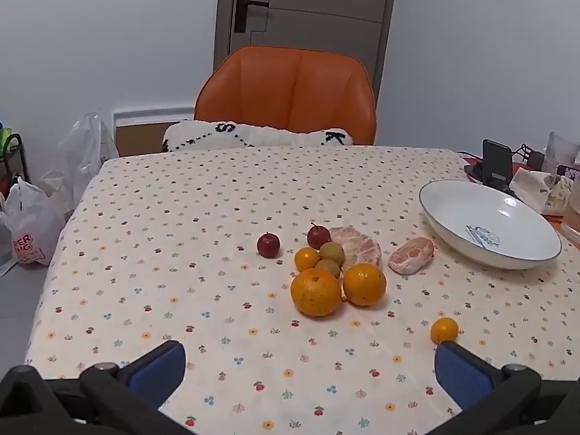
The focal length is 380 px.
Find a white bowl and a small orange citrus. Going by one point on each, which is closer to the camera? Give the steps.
White bowl: at (483, 223), depth ≈ 49.9 cm
Small orange citrus: at (314, 291), depth ≈ 30.9 cm
Compare the depths: 30.9 < 49.9
Closer: small orange citrus
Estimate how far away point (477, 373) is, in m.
0.101
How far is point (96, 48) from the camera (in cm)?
131.8
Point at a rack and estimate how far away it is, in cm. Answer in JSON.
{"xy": [11, 151], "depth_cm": 128.6}
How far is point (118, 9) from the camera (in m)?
1.254
